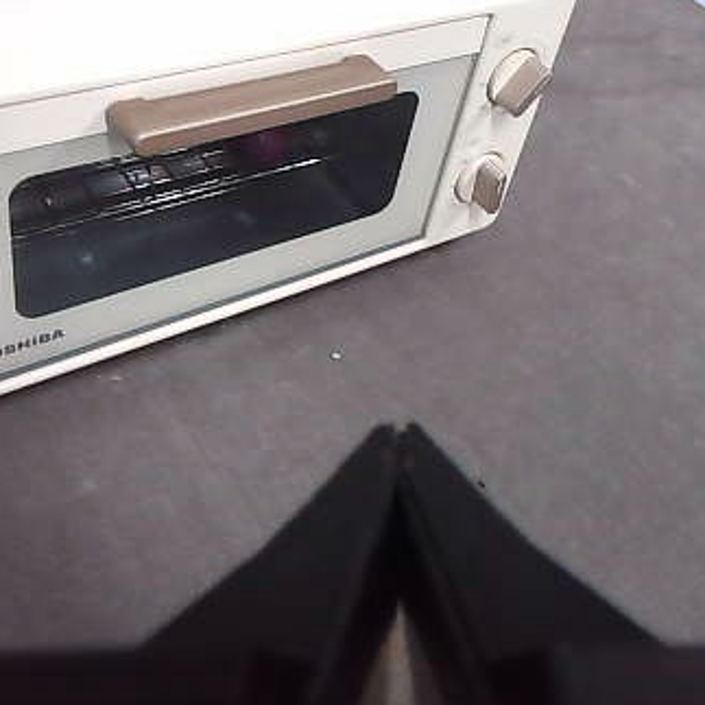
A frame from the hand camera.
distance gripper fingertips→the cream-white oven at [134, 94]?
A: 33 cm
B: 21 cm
A
